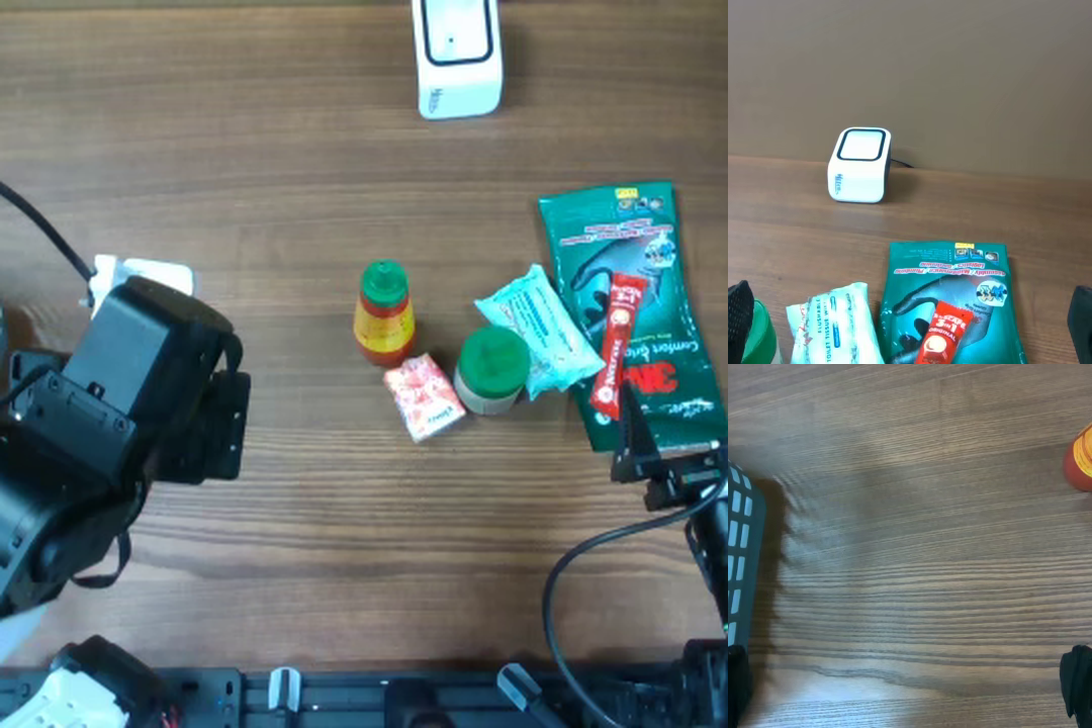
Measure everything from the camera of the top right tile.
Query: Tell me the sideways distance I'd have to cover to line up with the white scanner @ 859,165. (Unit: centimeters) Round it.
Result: 8 centimeters to the left
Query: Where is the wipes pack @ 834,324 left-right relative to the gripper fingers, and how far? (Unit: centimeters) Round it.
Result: 6 centimeters to the left
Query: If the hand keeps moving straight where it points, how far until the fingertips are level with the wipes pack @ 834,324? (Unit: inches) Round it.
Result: 5 inches
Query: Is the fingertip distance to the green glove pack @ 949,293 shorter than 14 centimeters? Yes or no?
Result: no
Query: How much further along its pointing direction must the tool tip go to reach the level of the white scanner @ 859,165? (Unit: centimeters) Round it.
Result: 40 centimeters
